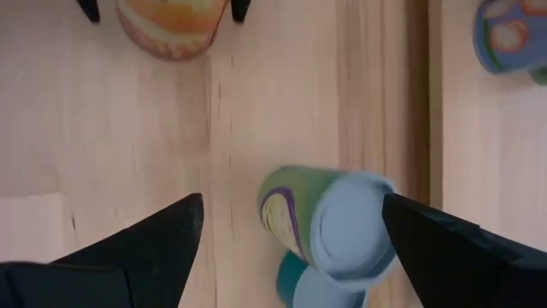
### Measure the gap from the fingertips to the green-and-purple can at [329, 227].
0.057 m.

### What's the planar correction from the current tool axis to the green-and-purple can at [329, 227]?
Right by 0.022 m, down by 0.037 m.

